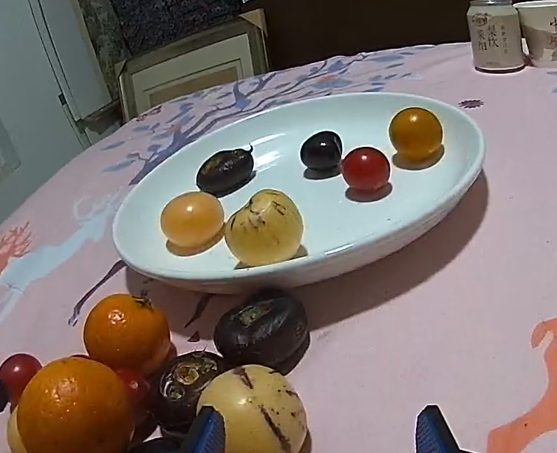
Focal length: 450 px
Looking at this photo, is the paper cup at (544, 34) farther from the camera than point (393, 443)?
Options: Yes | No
Yes
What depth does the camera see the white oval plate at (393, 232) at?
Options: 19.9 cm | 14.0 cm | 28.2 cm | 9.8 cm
19.9 cm
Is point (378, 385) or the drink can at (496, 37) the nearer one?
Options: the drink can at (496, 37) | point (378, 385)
point (378, 385)
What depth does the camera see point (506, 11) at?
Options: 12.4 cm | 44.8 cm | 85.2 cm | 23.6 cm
44.8 cm
